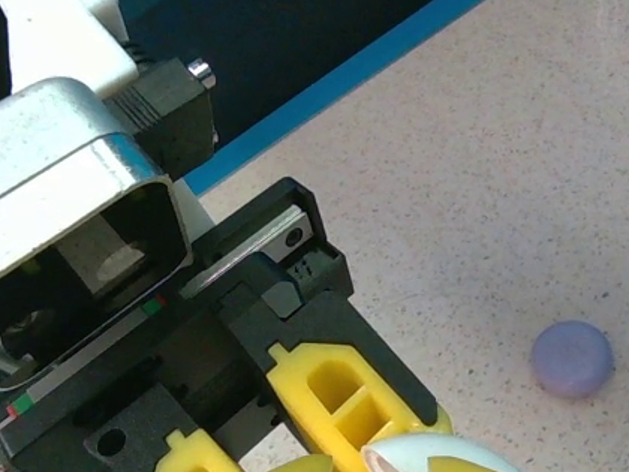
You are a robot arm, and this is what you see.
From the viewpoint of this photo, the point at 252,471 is 423 mm away.
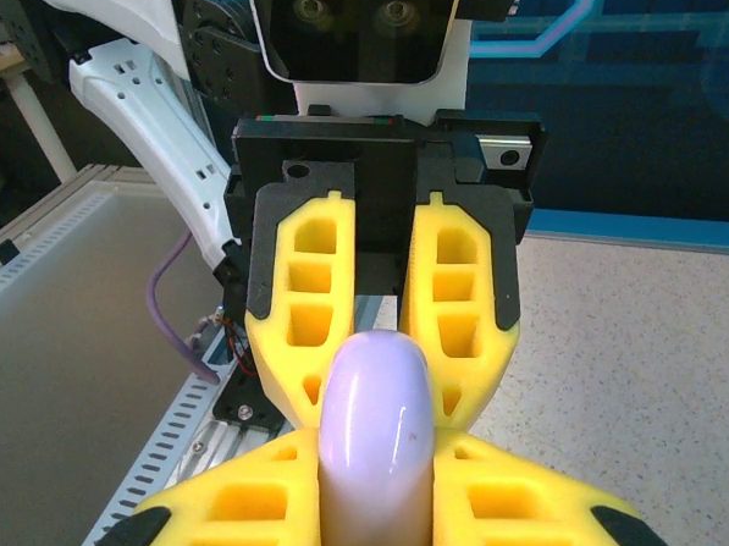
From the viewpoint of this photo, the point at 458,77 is 140 mm away.
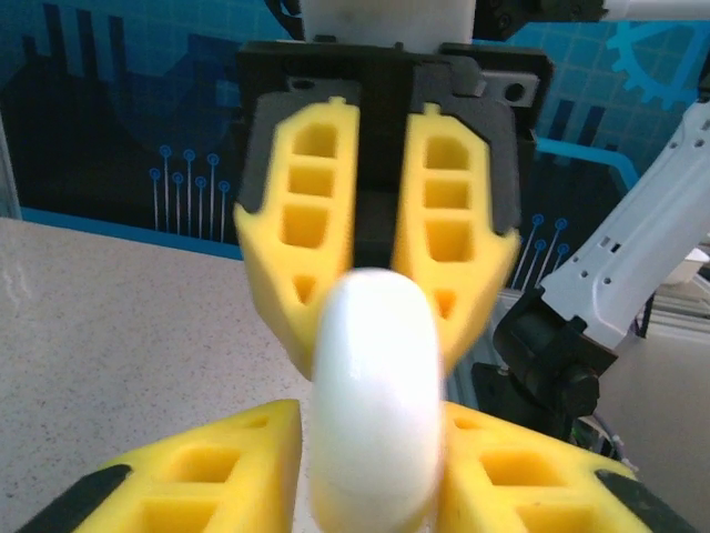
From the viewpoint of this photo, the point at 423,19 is 130 mm away.
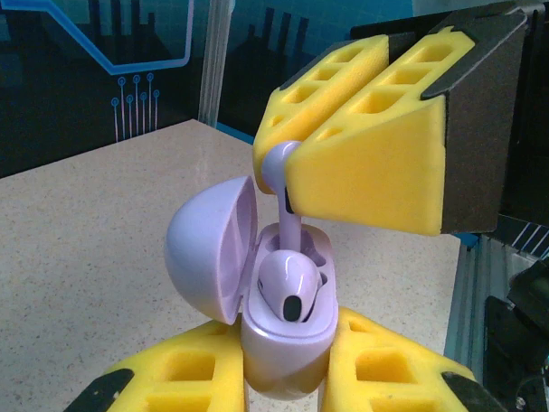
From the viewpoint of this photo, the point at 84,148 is 688 mm away.
